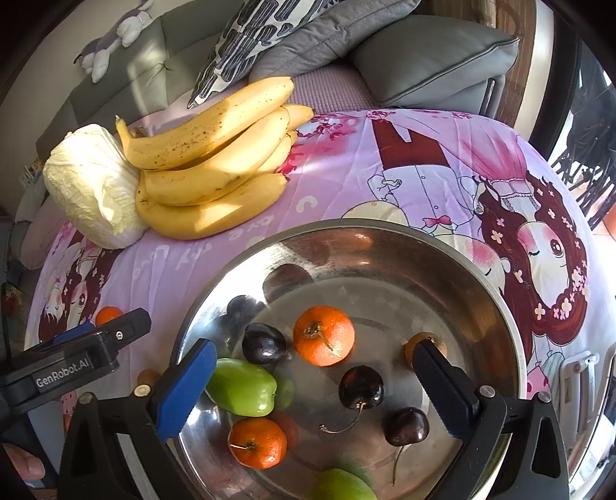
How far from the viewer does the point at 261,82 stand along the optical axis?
0.156 metres

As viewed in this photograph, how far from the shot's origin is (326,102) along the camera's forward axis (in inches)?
12.90

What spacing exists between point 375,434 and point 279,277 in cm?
12.9

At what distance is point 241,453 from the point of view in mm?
106

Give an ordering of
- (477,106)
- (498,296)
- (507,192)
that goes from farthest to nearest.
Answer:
(477,106), (507,192), (498,296)

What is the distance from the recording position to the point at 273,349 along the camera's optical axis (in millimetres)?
140

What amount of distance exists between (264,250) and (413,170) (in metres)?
0.172

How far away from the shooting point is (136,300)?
198 mm

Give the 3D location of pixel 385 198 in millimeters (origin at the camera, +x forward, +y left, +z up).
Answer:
(201, -66, 66)

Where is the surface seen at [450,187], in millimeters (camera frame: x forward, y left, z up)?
(196, -138, 84)

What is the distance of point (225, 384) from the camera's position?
125 millimetres

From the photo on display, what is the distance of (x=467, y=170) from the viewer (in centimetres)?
20.2

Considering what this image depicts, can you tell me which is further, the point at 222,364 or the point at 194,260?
the point at 194,260

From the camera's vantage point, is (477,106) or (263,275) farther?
(477,106)

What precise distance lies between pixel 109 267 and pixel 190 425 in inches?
9.81

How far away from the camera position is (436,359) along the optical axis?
0.085 meters

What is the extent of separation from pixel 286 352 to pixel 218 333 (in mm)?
51

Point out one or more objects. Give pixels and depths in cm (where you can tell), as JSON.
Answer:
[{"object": "steel bowl", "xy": [512, 331]}, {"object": "green fruit", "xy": [243, 387], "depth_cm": 12.3}]
